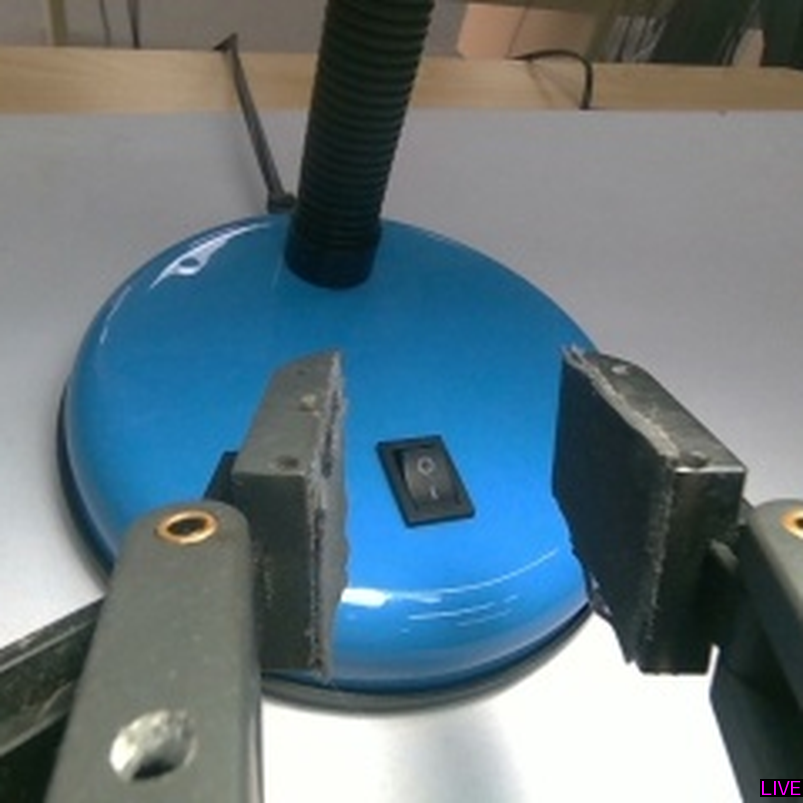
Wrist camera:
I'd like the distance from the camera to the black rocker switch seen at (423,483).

Depth: 15.1 centimeters.

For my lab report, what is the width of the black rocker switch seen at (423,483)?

That'd be about 1.5 centimeters.

